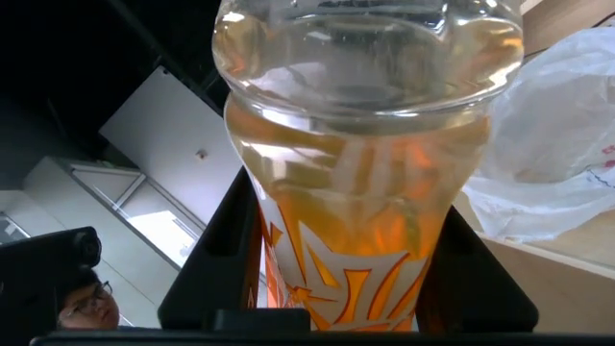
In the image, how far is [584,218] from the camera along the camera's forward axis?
35.4cm

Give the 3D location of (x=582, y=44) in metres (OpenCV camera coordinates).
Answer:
(0.422, -0.195, 0.472)

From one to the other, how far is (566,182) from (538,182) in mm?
97

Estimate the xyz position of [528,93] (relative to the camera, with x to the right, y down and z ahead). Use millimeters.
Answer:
(376, -134, 523)

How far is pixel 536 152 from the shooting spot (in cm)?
54.7

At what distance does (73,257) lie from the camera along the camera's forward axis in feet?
0.769

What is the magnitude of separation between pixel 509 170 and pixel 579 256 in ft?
0.739

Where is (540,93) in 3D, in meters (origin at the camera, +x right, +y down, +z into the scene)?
(0.394, -0.133, 0.520)

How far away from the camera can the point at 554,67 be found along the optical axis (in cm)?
49.6

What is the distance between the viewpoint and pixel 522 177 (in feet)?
1.764

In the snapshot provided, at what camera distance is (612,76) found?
470mm

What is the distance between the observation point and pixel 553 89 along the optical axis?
20.21 inches

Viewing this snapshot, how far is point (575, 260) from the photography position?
0.357 metres

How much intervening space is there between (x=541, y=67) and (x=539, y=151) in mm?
142

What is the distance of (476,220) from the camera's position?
57.3 centimetres

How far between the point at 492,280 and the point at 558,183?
454 millimetres
